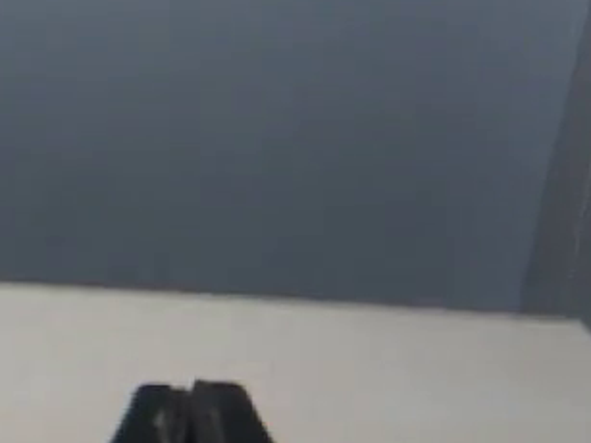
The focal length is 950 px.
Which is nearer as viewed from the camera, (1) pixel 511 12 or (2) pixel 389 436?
(2) pixel 389 436

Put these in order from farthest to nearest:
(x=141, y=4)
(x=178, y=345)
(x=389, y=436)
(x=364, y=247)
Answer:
(x=364, y=247) → (x=141, y=4) → (x=178, y=345) → (x=389, y=436)

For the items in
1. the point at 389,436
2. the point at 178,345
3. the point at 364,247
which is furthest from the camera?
the point at 364,247

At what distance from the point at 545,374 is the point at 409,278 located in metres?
0.342

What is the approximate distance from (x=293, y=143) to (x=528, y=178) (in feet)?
0.814

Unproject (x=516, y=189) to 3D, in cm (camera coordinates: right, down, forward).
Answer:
(22.6, -3.3, 101.1)

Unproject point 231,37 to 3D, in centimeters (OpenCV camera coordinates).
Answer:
(-6.1, -17.6, 90.4)

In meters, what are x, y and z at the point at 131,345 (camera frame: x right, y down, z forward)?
(-0.110, 0.084, 0.631)

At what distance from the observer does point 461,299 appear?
1049 mm

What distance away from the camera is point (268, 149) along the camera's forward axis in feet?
3.115

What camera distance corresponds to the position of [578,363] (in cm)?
71.7

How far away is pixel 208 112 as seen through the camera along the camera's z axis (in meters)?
0.926

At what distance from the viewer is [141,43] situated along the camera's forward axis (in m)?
0.891

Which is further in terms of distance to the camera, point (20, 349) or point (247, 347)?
point (247, 347)

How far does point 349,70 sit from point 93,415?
1.628 feet

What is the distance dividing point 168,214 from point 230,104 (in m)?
0.129

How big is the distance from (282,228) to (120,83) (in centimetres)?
22.5

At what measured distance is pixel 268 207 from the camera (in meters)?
0.972

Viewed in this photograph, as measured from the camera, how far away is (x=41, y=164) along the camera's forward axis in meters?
0.913

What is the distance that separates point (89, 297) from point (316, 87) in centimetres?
35.6

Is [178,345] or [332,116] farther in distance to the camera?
[332,116]

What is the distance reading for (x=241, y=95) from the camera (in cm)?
92.6

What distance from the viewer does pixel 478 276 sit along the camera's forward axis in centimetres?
104.2
